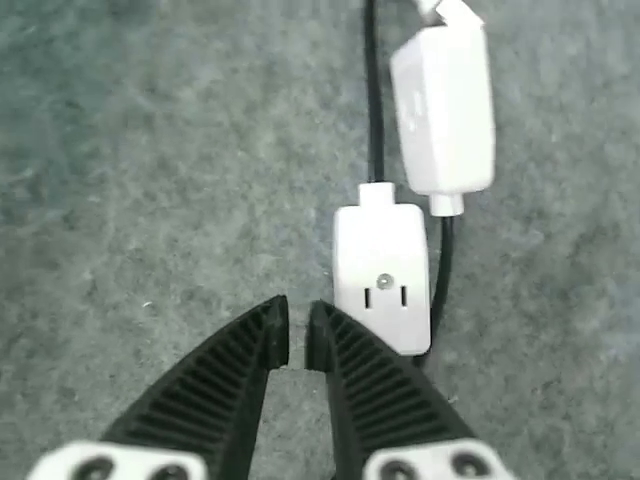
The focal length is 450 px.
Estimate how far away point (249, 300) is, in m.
0.165
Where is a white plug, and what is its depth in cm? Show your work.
Pixel: (381, 259)
Edges: (333, 271), (427, 267)
Size in the image = √((427 − 333)² + (271 − 267)²) = 94 px
Actual size ≈ 3.1 cm
Depth = focal length × actual size / size in the image = 450 × 3.1 / 94 = 14.8 cm
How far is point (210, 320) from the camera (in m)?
0.165
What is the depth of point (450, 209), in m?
0.152
